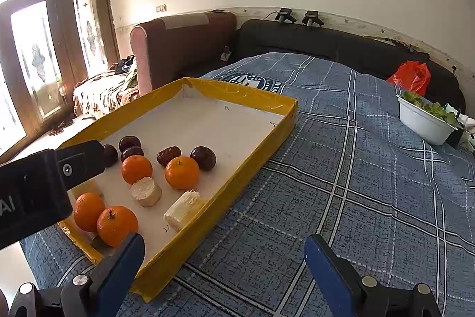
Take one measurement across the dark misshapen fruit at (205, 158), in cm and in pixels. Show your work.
Physical size: about 2.8 cm
Edges: (196, 147), (212, 167)
Apparent size = sqrt((212 - 196)^2 + (167 - 147)^2) = 26 px
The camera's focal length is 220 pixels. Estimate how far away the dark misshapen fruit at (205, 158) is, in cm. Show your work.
Depth = focal length * physical size / apparent size = 220 * 2.8 / 26 = 23.7 cm
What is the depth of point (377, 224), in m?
0.178
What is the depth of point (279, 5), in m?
1.324
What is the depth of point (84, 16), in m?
1.879
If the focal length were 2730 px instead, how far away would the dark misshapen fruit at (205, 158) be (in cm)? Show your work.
Depth = focal length * physical size / apparent size = 2730 * 2.8 / 26 = 294.0 cm
